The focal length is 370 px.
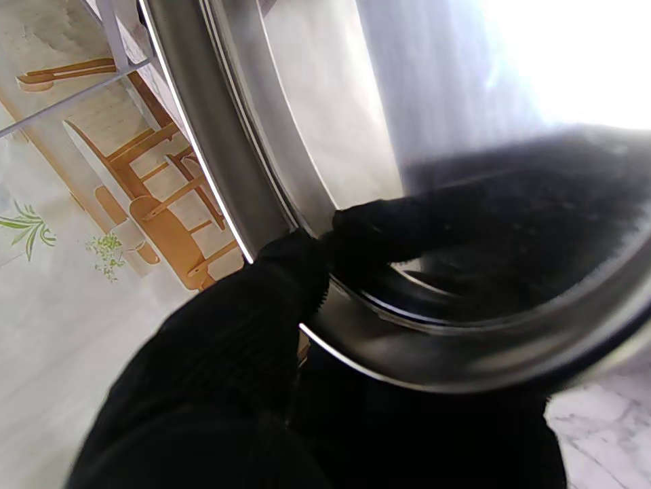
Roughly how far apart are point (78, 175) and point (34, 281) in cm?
17.4

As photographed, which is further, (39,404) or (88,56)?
(88,56)

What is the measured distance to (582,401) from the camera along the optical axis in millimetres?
165

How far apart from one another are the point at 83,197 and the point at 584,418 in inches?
26.17

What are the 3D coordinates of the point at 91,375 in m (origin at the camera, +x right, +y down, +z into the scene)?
(-0.366, 0.205, 0.559)

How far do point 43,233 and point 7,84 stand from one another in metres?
0.237

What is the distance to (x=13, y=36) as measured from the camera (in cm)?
57.6

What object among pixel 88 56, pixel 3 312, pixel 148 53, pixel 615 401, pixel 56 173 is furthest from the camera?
pixel 88 56

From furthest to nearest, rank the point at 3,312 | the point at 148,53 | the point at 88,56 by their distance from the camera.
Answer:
the point at 88,56 > the point at 3,312 > the point at 148,53

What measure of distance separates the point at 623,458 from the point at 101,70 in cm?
78.7

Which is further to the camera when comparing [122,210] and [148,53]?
[122,210]

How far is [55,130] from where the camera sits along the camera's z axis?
0.577 metres

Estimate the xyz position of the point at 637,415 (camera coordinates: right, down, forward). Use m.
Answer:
(0.122, 0.067, 0.144)

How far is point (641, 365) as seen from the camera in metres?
0.128

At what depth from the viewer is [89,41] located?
24.44 inches

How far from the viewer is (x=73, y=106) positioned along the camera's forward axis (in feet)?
1.947

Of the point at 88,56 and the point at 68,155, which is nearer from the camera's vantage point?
the point at 68,155

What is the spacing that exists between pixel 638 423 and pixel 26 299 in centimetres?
68.4

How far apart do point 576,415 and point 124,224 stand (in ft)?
2.068

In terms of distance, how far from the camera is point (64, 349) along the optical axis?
545 millimetres

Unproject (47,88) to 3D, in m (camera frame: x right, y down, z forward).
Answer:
(-0.442, -0.247, 0.583)

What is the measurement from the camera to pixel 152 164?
62.7 centimetres

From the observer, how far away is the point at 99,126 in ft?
1.980
